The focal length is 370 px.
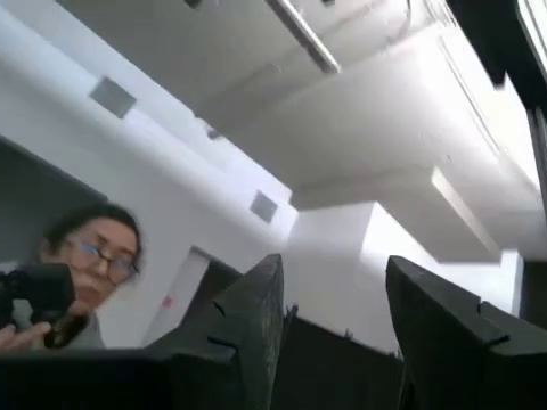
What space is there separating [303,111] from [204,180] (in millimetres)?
1143

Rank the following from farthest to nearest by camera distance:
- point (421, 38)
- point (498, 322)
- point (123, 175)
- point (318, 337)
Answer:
point (123, 175)
point (318, 337)
point (421, 38)
point (498, 322)

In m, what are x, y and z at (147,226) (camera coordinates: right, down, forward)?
(-1.010, 0.170, 3.085)

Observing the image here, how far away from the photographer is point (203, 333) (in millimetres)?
63

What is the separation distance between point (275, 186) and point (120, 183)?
1.458 meters

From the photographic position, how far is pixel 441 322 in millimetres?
69

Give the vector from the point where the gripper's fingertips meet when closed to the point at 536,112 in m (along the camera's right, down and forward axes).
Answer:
(0.324, -0.140, 0.343)

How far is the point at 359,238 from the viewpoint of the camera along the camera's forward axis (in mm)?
3241

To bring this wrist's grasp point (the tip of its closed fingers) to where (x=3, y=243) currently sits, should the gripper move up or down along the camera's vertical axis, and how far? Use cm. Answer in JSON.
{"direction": "down", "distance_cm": 23.1}

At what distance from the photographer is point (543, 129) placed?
0.459 metres

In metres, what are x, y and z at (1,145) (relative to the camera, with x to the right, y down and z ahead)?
(-1.788, -0.396, 2.580)

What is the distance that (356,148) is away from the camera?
2906 millimetres

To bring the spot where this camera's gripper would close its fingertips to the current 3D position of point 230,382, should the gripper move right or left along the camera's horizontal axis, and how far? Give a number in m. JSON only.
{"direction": "left", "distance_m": 0.026}

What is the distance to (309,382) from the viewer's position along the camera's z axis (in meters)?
2.112

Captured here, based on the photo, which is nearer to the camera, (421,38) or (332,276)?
(421,38)

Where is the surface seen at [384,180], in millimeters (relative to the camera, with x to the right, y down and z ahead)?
(956, -210, 3093)

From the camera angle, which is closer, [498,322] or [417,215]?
[498,322]

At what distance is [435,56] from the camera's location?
2002 millimetres

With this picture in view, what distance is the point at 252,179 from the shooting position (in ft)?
11.943

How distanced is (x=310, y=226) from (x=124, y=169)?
5.756 ft

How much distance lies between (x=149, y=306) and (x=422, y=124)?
2.530 meters

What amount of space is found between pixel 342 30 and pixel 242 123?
1.291 metres

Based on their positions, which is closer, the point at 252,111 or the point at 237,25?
the point at 237,25

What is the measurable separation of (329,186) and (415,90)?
1.408 metres

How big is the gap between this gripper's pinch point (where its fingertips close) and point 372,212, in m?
3.286

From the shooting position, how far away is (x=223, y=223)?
11.365ft

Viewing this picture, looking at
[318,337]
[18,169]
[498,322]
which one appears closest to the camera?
[498,322]
